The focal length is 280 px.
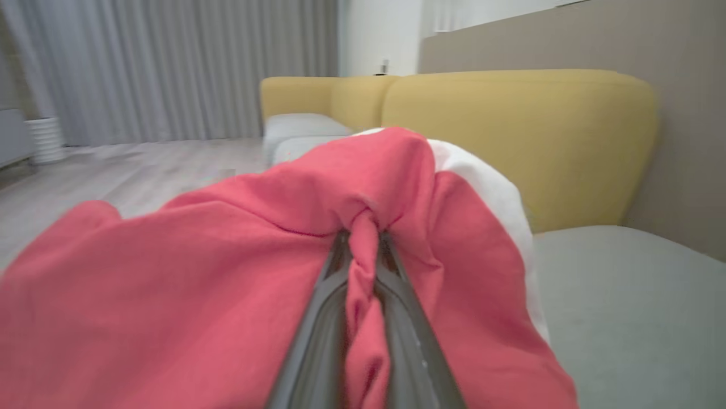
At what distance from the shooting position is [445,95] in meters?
1.021

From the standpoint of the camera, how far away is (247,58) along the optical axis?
3.069m

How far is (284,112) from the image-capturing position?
107.44 inches

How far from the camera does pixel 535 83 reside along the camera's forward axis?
2.284 feet

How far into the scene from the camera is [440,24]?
5.139 ft

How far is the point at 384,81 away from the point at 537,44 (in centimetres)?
82.6

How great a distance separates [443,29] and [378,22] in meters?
0.864

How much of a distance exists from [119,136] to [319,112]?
226.7cm

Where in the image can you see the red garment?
(169, 296)

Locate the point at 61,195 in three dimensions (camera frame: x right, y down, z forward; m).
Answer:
(-1.852, -0.125, 1.605)

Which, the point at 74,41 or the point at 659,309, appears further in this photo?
the point at 74,41

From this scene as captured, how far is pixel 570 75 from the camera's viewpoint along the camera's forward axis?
0.631 metres

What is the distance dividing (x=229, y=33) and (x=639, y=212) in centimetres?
367.2

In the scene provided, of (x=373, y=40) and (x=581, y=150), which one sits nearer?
(x=581, y=150)

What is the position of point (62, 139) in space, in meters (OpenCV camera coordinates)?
(-3.179, -0.803, 2.749)

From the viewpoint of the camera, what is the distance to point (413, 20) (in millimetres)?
1712

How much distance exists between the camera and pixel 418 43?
1.692 meters

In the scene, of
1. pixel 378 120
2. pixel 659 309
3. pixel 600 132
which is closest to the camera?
pixel 659 309
